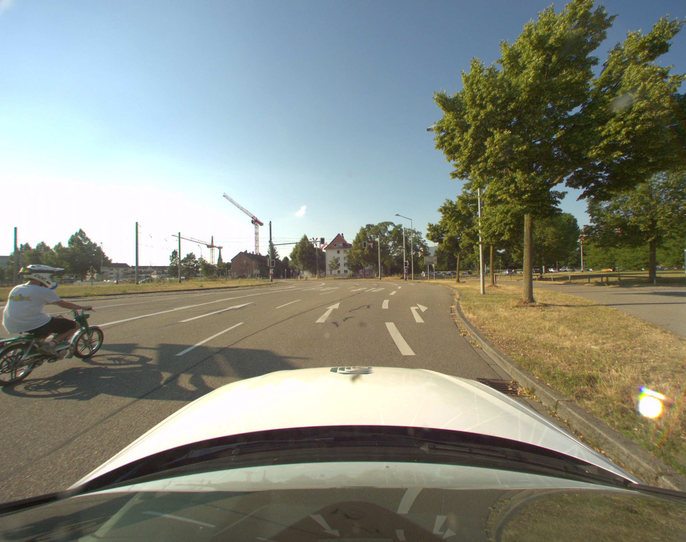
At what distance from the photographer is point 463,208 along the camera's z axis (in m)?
18.2

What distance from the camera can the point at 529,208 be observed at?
8.27 m

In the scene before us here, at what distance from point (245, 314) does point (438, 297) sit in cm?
1010

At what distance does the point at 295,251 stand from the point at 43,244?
247 feet

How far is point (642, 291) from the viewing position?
40.3ft

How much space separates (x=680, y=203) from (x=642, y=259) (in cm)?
4413

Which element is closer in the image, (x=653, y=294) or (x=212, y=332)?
(x=212, y=332)

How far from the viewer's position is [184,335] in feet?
20.9

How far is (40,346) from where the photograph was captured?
3.72 meters

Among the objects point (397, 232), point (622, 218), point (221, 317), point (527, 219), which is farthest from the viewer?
point (397, 232)

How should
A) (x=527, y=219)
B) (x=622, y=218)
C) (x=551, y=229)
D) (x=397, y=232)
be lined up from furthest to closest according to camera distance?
(x=397, y=232), (x=551, y=229), (x=622, y=218), (x=527, y=219)

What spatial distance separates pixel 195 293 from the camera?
61.2 ft

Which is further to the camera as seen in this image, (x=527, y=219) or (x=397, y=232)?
(x=397, y=232)

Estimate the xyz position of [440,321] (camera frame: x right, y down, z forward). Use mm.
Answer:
(2779, 1555, 7697)

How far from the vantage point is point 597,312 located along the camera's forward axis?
799 cm

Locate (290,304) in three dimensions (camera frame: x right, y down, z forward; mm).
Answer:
(-2676, 1616, 12050)

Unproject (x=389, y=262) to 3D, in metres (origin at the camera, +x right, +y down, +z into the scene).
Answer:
(10.09, -1.72, 61.29)

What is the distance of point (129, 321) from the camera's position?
8298 millimetres

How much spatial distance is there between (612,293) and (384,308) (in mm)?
11349

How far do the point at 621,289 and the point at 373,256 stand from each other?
42591 mm

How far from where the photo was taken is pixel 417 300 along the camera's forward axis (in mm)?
13115

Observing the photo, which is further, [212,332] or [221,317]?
[221,317]

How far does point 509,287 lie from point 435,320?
1391cm
